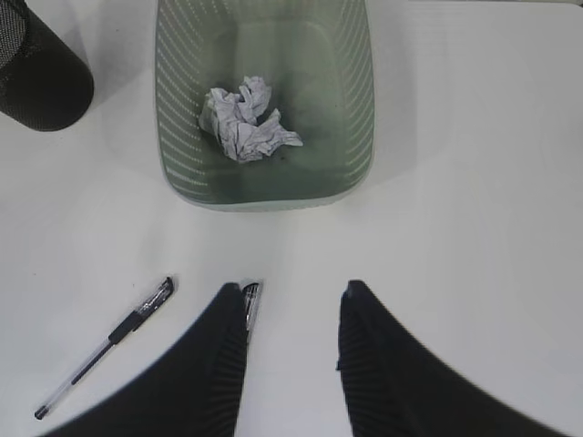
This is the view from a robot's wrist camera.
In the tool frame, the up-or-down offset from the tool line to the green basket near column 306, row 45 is 3.2 cm up.
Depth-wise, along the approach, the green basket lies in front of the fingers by 33.5 cm.
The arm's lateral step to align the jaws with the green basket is 2.2 cm right.
